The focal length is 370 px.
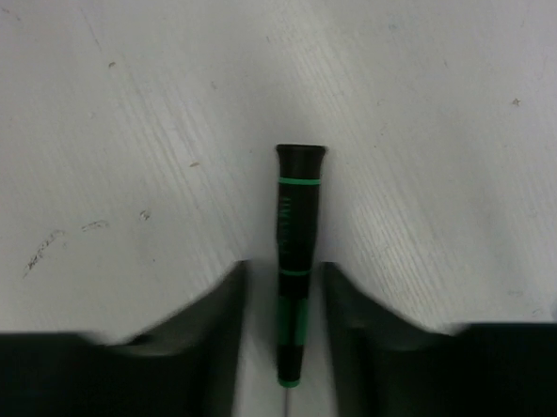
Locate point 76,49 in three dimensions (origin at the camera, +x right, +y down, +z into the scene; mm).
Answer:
(-79, -63, 147)

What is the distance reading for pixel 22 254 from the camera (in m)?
0.159

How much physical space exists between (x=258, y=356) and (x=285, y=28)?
0.133 meters

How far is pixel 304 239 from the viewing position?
5.21 inches

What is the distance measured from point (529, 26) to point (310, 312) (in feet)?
0.450

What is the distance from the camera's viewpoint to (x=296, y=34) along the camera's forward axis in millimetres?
140

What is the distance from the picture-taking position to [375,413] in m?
0.064

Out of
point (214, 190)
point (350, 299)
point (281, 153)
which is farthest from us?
point (214, 190)

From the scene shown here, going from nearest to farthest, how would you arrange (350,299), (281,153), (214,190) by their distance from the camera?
(350,299), (281,153), (214,190)

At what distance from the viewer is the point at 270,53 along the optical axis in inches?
5.57

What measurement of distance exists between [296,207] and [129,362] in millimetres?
91

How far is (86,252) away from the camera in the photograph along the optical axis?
0.514ft

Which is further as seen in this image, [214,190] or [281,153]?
[214,190]

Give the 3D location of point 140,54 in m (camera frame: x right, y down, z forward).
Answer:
(-0.054, -0.060, 0.145)

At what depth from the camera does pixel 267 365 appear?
157 millimetres

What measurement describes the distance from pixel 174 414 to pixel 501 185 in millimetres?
138

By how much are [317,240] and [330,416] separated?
0.078 metres

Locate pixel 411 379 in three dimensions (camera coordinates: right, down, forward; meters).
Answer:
(0.018, 0.023, 0.049)

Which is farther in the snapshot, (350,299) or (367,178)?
(367,178)

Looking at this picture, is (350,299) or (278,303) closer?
(350,299)

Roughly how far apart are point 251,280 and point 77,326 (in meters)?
0.080

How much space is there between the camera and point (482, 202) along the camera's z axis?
0.467ft

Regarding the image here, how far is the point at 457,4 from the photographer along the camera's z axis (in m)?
0.135
